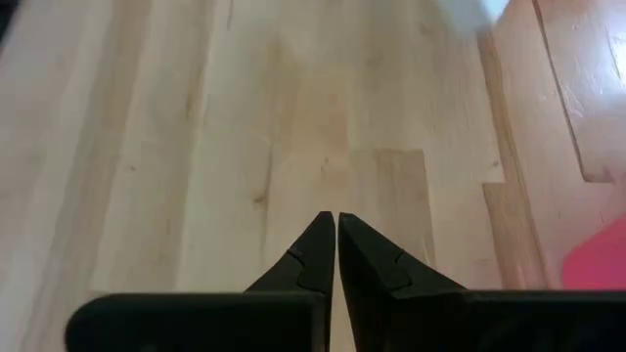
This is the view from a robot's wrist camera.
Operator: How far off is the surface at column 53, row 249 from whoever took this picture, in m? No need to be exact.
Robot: ~0.16 m
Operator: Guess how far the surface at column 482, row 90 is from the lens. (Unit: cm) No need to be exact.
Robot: ~19 cm
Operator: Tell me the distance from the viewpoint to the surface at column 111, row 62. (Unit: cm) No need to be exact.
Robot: ~20 cm
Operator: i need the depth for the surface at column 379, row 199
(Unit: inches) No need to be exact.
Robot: ~7 in
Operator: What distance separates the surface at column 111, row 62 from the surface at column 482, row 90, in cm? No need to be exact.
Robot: ~23 cm
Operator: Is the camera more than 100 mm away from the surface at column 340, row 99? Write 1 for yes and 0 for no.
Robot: 1
